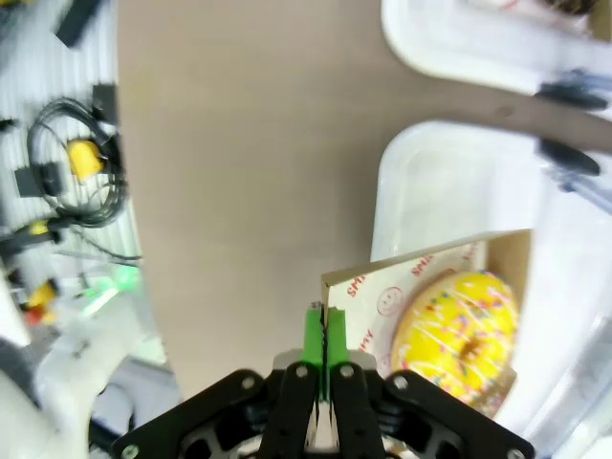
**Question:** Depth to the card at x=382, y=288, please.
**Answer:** 17.4 centimeters.

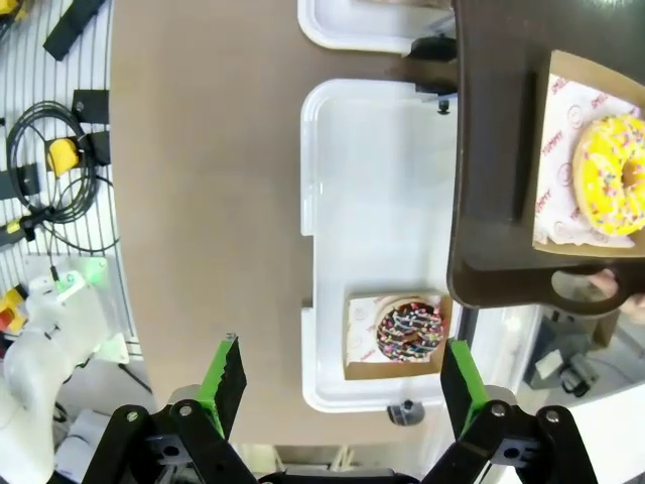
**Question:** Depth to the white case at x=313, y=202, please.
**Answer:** 42.0 centimeters.

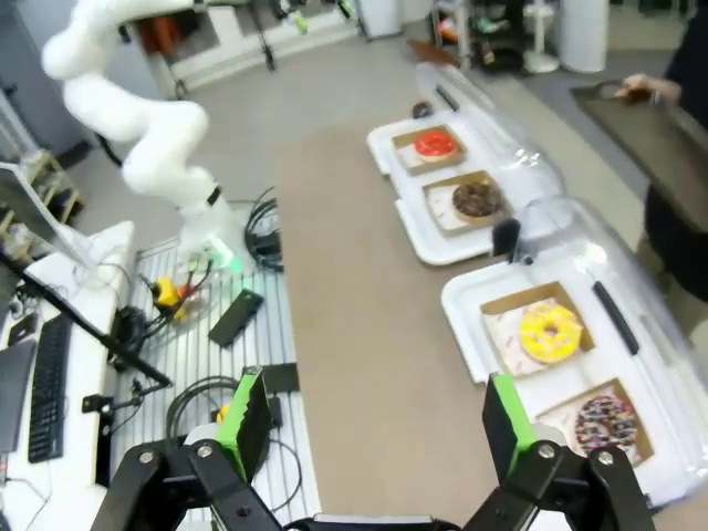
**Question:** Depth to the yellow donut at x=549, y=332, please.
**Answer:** 55.5 centimeters.

